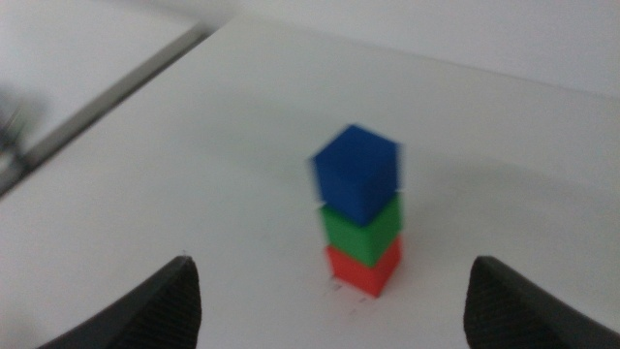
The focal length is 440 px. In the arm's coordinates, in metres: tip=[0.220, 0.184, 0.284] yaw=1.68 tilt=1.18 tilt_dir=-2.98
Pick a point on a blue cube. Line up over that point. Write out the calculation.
Blue cube: at (356, 166)
Spot straight below the gripper: below the image
Error right in the image ≈ 0.013 m
Error up in the image ≈ 0.172 m
Image right, in the arm's axes = (cos(yaw), sin(yaw)) = (cos(1.68), sin(1.68)) = (-0.109, 0.994)
Image up, in the arm's axes = (-sin(yaw), cos(yaw)) = (-0.994, -0.109)
Move = error right × image right + error up × image up = 0.013 × (-0.109, 0.994) + 0.172 × (-0.994, -0.109) = (-0.172, -0.006) m
Target = tip + move = (0.220, 0.184) + (-0.172, -0.006) = (0.048, 0.178) m
Length of the move = √((-0.172)² + (-0.006)²) = 0.172 m
Lined up to begin with (within 0.02 m)? 0.172 ≥ 0.02, so no
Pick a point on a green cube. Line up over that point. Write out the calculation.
Green cube: at (362, 241)
Spot straight below the gripper: below the image
Error right in the image ≈ 0.011 m
Error up in the image ≈ 0.156 m
Image right, in the arm's axes = (cos(yaw), sin(yaw)) = (cos(1.68), sin(1.68)) = (-0.109, 0.994)
Image up, in the arm's axes = (-sin(yaw), cos(yaw)) = (-0.994, -0.109)
Move = error right × image right + error up × image up = 0.011 × (-0.109, 0.994) + 0.156 × (-0.994, -0.109) = (-0.156, -0.006) m
Target = tip + move = (0.220, 0.184) + (-0.156, -0.006) = (0.064, 0.178) m
Length of the move = √((-0.156)² + (-0.006)²) = 0.156 m
Lined up to begin with (within 0.02 m)? 0.156 ≥ 0.02, so no
